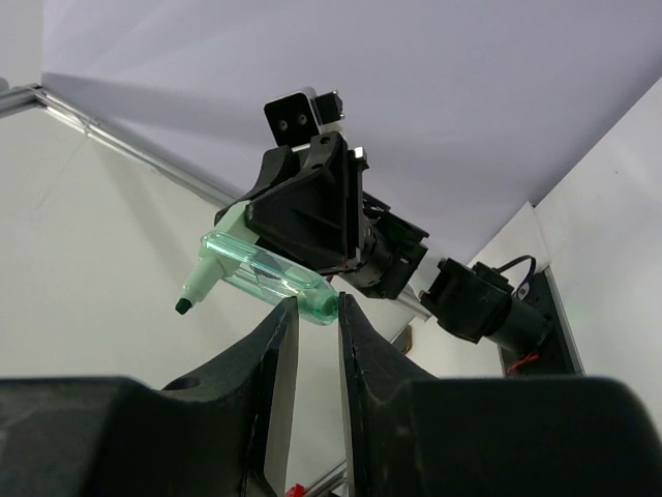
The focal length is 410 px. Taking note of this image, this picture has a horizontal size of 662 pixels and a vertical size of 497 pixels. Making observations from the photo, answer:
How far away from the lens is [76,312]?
3.863 feet

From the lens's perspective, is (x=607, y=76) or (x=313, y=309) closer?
(x=313, y=309)

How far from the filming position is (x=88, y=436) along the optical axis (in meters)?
0.032

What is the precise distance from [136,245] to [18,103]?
38.8 centimetres

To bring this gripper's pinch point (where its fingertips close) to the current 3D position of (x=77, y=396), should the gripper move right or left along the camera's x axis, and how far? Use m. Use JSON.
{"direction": "left", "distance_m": 0.016}

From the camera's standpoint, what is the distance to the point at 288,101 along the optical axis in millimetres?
325

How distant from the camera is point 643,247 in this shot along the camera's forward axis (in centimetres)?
41.6

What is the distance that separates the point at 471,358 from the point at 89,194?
2.899ft

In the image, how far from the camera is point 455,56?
59.2 centimetres

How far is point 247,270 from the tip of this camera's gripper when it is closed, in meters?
0.043

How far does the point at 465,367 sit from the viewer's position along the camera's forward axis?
0.627 metres

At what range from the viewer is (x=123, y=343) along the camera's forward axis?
1223 mm

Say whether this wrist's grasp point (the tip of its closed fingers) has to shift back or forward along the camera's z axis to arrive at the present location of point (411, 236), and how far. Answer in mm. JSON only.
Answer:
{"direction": "forward", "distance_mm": 245}

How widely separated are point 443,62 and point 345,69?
147 mm

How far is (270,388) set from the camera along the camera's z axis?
75 millimetres

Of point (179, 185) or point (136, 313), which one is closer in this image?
point (179, 185)

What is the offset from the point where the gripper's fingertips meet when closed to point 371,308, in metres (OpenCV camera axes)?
(0.095, 0.111, 0.799)

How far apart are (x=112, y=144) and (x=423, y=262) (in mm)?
666

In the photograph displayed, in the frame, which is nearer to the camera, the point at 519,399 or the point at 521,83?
the point at 519,399

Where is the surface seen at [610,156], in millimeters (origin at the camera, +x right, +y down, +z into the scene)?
(373, -127, 544)

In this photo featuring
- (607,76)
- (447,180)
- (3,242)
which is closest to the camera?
(607,76)

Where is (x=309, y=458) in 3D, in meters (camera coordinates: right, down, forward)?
(-0.083, 0.734, 1.446)

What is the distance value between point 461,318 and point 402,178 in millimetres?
337

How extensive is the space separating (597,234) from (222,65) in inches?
23.78

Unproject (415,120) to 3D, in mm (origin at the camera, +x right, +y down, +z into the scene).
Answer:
(133, -211, 657)

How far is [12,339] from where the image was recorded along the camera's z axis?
1275 millimetres

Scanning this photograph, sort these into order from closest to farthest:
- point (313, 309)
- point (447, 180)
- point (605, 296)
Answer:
1. point (313, 309)
2. point (605, 296)
3. point (447, 180)
